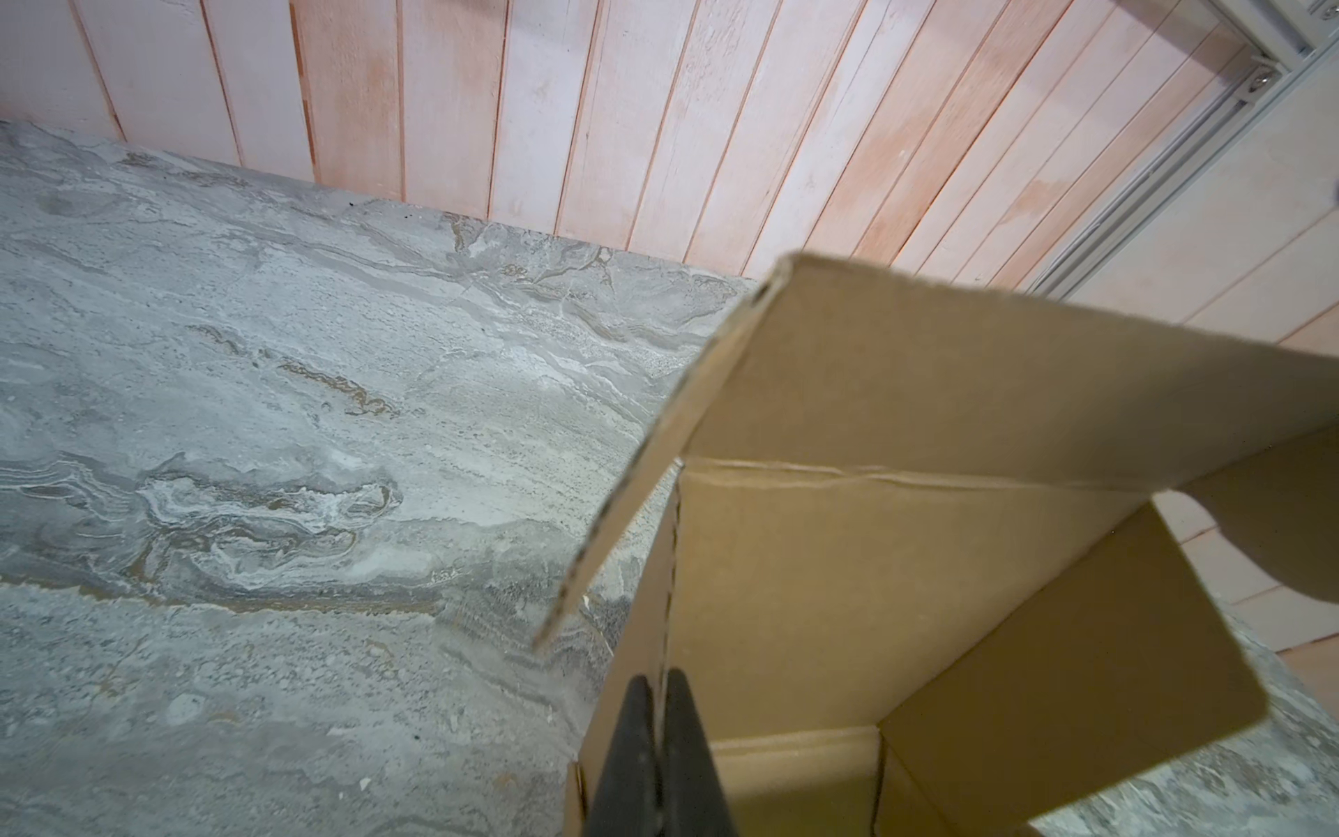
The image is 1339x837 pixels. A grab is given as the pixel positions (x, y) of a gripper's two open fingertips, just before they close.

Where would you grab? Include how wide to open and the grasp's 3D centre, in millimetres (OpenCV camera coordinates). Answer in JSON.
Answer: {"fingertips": [[526, 603], [578, 642]], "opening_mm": 31, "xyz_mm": [-52, 89, 230]}

